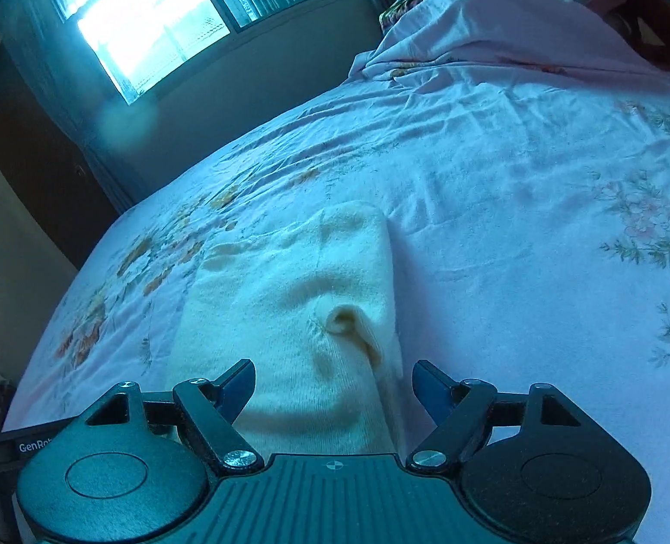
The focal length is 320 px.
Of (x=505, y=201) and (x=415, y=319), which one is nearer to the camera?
(x=415, y=319)

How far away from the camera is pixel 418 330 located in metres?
0.191

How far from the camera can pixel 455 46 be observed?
0.479 metres

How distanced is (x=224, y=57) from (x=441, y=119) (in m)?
1.586

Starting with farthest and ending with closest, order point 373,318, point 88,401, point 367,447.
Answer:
point 88,401, point 373,318, point 367,447

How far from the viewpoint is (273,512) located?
4.1 centimetres

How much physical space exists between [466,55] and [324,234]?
0.501m

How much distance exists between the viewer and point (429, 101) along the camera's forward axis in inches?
18.64

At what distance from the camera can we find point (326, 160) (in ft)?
1.485

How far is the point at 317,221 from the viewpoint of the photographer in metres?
0.296

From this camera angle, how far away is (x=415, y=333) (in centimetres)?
19.1

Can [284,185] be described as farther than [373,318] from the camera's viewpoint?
Yes

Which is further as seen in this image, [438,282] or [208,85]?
[208,85]

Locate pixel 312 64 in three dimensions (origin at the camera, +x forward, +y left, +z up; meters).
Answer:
(1.467, 0.119, 1.111)

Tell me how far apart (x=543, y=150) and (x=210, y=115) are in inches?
69.76

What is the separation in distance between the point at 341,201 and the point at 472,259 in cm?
17.0

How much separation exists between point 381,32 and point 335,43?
0.258 m

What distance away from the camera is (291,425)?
161 millimetres

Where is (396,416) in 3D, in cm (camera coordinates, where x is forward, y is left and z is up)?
(15.3, -3.2, -7.4)

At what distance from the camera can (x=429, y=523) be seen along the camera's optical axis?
0.038 m

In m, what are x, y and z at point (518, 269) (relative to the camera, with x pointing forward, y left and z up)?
(0.189, -0.121, 0.003)

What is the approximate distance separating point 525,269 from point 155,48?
2226mm

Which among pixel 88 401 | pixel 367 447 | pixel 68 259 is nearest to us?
pixel 367 447
